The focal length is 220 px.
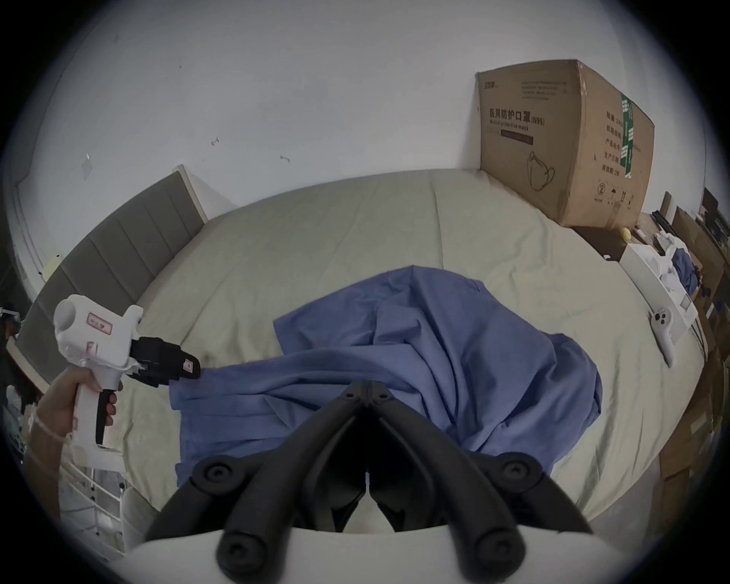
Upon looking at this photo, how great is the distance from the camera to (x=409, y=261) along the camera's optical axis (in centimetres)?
38.8

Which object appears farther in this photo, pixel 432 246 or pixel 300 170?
pixel 300 170

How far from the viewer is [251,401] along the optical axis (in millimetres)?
219

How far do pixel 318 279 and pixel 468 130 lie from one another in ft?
3.202

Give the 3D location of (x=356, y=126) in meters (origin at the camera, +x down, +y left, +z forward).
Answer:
(-0.715, 0.035, 0.755)

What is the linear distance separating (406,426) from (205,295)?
0.541m

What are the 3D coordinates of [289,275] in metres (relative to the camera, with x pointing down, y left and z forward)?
(-0.035, 0.151, 0.421)

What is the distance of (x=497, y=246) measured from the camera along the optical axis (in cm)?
38.7

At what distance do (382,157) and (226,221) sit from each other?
780 mm

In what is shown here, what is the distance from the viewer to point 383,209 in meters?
0.577

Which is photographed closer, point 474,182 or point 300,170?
point 474,182

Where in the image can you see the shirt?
(455, 348)

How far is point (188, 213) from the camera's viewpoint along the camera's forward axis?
2.758ft

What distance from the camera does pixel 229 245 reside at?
612 millimetres

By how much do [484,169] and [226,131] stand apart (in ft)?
4.084

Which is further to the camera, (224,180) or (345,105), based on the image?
(224,180)

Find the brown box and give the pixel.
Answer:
(565, 142)

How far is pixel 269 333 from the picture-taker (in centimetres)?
32.0

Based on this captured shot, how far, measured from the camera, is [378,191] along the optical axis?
2.292ft
